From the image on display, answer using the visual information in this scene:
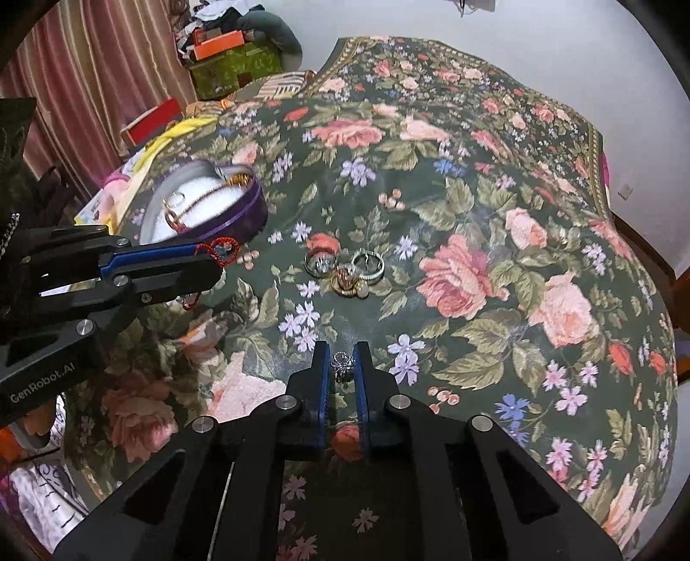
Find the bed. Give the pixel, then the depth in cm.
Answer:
[496, 259], 14.8 cm

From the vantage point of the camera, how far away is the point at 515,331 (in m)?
0.112

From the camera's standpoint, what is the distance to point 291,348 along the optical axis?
0.142 metres

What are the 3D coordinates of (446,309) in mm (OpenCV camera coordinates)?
(61, 13, 140)

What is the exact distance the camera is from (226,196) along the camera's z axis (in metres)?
0.182

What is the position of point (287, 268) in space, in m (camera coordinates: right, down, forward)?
(-0.031, -0.011, 0.170)

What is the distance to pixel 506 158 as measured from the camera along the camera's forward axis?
0.271m

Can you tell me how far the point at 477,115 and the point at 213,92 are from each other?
5.313ft

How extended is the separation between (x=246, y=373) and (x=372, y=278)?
9.2 cm

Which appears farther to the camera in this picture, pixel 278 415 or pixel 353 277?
pixel 353 277

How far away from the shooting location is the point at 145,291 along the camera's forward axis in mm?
88

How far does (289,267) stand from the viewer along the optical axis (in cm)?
17.1

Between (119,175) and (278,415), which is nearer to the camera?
(278,415)

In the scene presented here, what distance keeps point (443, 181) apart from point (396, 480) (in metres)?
0.186

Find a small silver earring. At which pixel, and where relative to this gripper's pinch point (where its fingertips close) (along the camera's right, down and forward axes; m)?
(342, 361), offset (0.002, 0.004, 0.007)

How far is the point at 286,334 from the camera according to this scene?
146mm

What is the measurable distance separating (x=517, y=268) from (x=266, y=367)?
16.1cm

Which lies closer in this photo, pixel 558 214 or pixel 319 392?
pixel 319 392

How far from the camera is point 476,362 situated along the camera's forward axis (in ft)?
0.363
